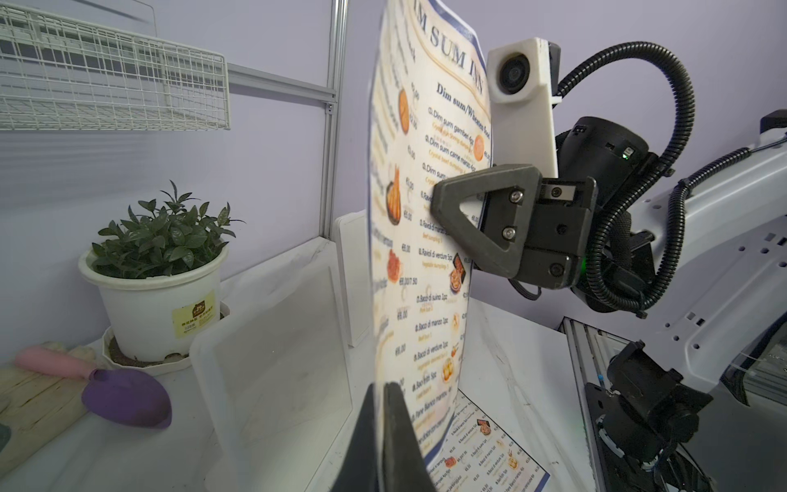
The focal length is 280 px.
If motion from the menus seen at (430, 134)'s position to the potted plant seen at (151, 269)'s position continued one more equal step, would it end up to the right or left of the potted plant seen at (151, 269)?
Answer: left
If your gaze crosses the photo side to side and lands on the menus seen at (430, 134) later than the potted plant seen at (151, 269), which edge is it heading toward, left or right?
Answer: right
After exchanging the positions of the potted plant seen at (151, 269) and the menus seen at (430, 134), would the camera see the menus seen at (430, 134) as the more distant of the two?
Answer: yes
